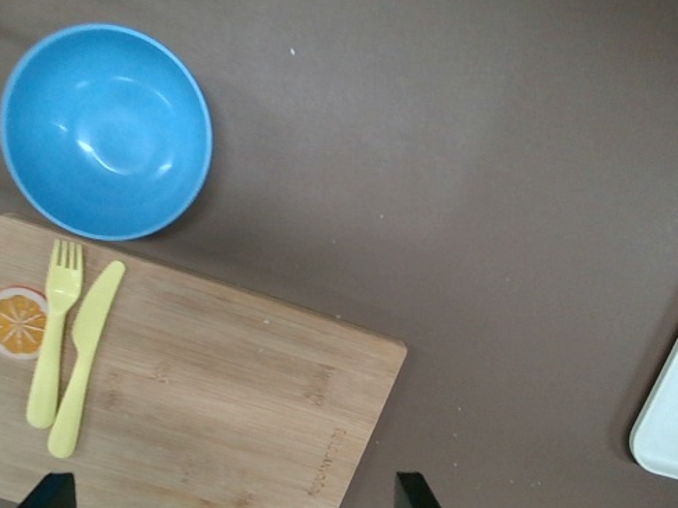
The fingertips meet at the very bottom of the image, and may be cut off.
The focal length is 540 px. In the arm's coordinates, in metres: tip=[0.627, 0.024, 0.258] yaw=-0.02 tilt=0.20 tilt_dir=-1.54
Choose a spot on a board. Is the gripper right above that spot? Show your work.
Board: at (196, 414)
Where the gripper would land: (252, 261)
Error right in the picture ≈ -0.050 m
Error up in the picture ≈ -0.122 m
Picture right, in the arm's axes = (cos(yaw), sin(yaw)) = (cos(-0.02), sin(-0.02)) = (1.000, -0.020)
Picture up, in the arm's axes = (-sin(yaw), cos(yaw)) = (0.020, 1.000)
Move = error right × picture right + error up × picture up = -0.050 × (1.000, -0.020) + (-0.122) × (0.020, 1.000) = (-0.052, -0.121) m
Target = tip + move = (0.627, 0.024) + (-0.052, -0.121) = (0.575, -0.097) m
Length of the move = √((-0.052)² + (-0.121)²) = 0.132 m
Lined up (within 0.02 m)? 0.132 ≥ 0.02, so no
